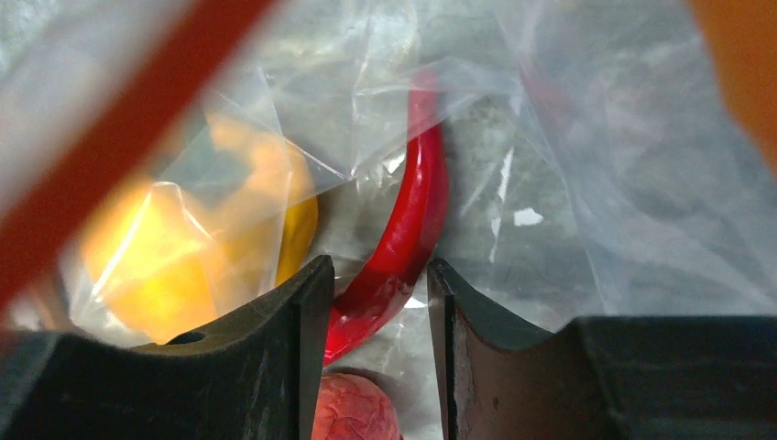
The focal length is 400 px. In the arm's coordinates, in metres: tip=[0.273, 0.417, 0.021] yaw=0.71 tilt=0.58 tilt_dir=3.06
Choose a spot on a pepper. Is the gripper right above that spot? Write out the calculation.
Pepper: pixel (376, 295)
Where the gripper would land: (380, 268)
Offset right in the image ~ 0.005 m
Offset up in the image ~ -0.004 m
Image right, in the arm's axes = (cos(yaw), sin(yaw)) = (cos(0.71), sin(0.71)) = (0.758, 0.652)
Image up, in the arm's axes = (-sin(yaw), cos(yaw)) = (-0.652, 0.758)
Move = offset right * image right + offset up * image up = 0.005 * (0.758, 0.652) + (-0.004) * (-0.652, 0.758) = (0.006, 0.000) m
Goal = tip + move = (0.273, 0.417) + (0.006, 0.000) = (0.279, 0.417) m
Length of the move = sqrt(0.006**2 + 0.000**2) = 0.006 m
Lined up (within 0.02 m)? 0.006 < 0.02, so yes
